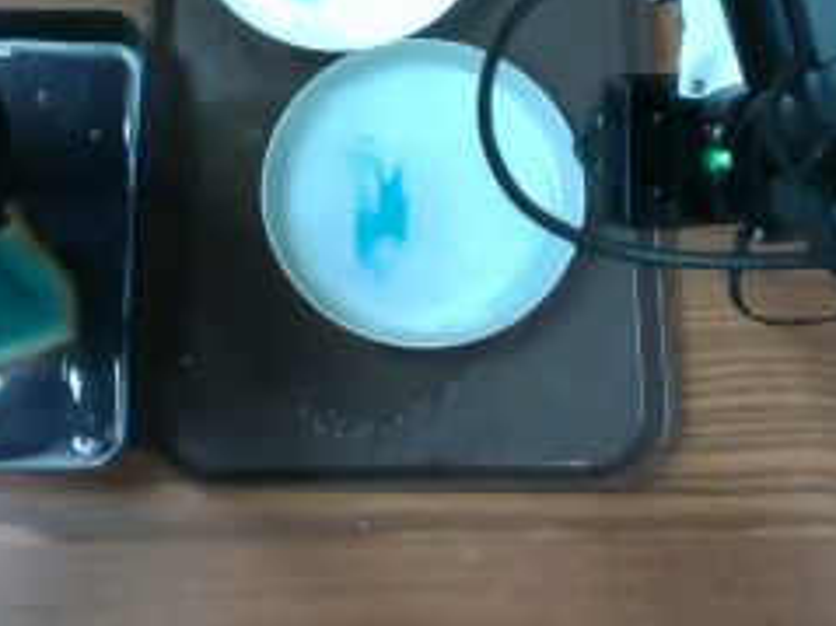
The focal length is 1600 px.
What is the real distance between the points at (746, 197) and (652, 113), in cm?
5.9
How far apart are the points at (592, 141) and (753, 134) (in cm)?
13.0
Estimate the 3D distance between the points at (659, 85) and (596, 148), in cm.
9.1
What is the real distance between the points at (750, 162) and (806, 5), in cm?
9.1
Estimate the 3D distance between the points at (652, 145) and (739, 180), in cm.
4.9
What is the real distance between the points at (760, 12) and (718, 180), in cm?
9.4
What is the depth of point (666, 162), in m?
0.686
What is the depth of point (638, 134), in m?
0.681
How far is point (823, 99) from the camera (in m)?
0.570
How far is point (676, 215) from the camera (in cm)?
68.9
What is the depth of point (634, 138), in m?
0.680
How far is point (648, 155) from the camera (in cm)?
68.3
